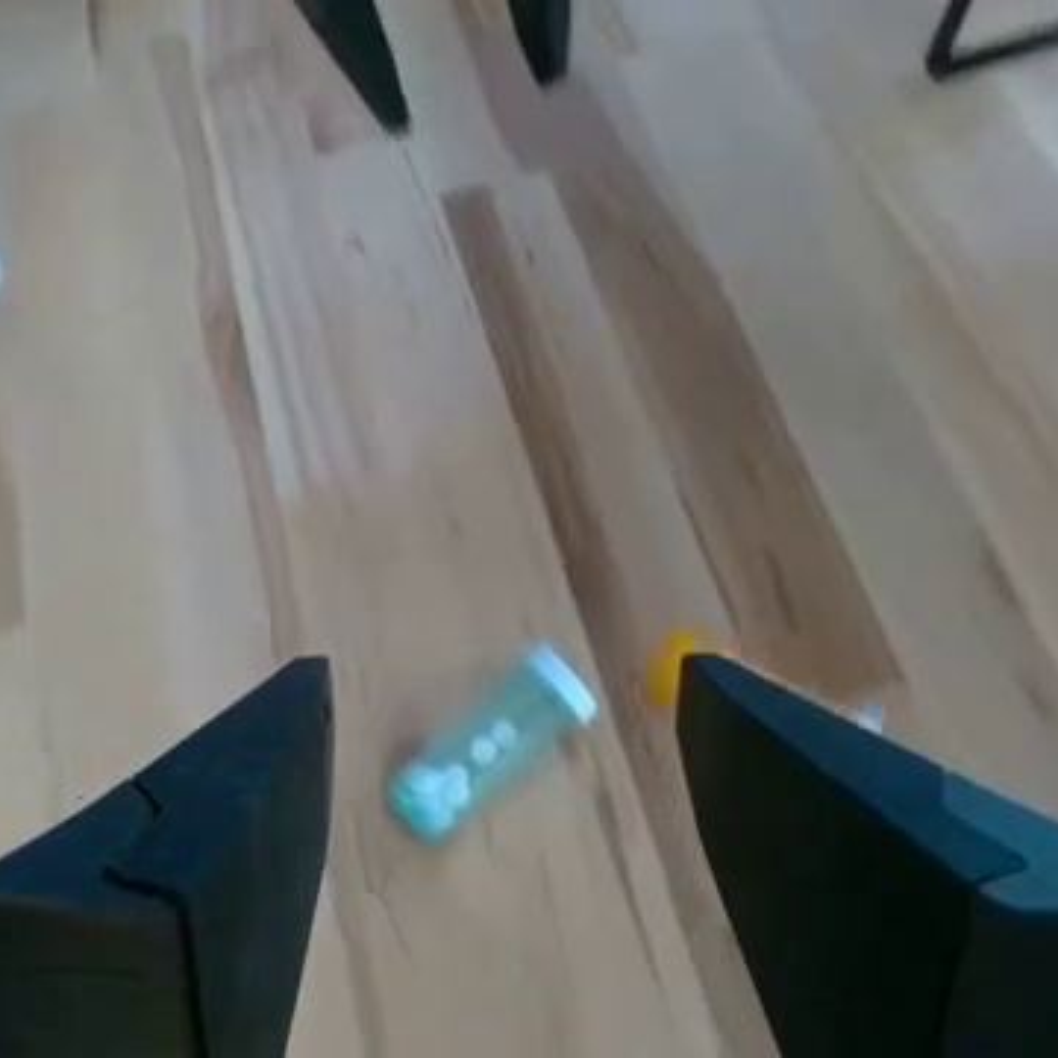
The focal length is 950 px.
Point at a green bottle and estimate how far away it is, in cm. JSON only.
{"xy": [489, 745], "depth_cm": 28.2}
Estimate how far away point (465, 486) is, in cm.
32.5
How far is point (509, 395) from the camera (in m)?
0.34
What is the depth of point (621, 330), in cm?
34.3
